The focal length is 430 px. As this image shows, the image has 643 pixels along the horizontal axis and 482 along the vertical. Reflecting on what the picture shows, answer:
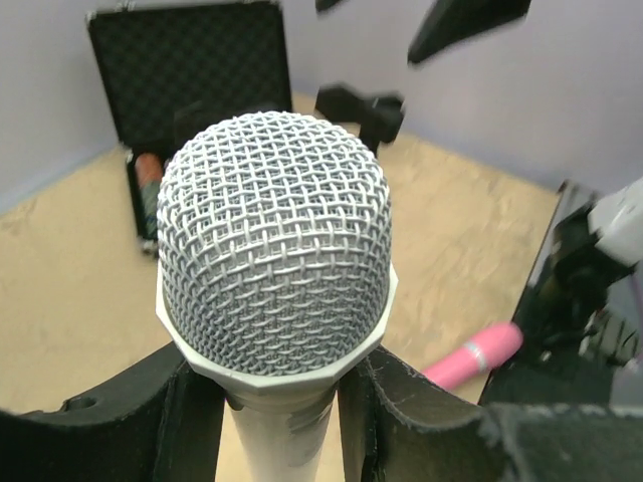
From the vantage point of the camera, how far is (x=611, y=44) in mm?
619

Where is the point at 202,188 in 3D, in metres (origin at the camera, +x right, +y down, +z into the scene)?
(-0.019, -0.009, 0.070)

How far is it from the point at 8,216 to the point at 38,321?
8.56 inches

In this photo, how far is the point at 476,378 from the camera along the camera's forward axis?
1.687 feet

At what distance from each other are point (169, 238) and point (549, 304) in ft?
1.880

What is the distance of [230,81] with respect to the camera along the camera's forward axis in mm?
721

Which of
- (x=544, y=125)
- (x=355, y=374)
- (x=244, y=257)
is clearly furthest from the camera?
(x=544, y=125)

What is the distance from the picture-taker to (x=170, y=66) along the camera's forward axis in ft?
2.220

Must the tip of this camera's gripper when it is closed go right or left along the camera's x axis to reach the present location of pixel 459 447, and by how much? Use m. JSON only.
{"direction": "right", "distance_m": 0.025}

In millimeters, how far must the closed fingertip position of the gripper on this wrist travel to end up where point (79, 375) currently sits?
436

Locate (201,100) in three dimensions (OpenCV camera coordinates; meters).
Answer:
(-0.202, -0.234, 0.716)

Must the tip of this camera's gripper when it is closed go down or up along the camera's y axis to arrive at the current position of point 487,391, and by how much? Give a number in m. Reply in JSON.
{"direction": "down", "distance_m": 0.148}

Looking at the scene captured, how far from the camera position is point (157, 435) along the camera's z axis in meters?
0.064

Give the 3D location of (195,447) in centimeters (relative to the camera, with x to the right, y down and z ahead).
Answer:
(-2.6, 4.2, 8.6)

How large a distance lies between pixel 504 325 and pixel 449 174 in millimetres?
344

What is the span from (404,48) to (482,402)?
1.975 ft

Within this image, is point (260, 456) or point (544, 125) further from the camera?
point (544, 125)

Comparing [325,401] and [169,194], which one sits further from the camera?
[325,401]

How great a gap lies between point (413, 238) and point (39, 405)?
1.720ft

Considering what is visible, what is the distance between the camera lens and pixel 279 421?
0.347 ft

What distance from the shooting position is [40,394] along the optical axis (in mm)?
457

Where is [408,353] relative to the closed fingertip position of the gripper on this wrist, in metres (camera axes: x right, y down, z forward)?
(0.119, 0.112, 0.380)

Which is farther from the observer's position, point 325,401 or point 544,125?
point 544,125

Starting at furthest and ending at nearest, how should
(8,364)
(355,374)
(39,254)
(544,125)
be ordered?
(544,125) > (39,254) > (8,364) > (355,374)

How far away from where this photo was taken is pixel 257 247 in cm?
6.7

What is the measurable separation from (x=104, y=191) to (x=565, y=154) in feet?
2.519

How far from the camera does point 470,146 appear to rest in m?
0.823
